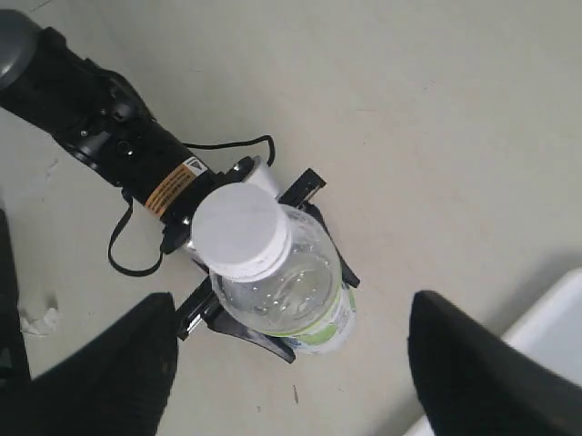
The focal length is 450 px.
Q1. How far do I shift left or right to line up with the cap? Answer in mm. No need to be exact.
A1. 20 left

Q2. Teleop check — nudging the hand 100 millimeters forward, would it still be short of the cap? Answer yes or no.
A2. no

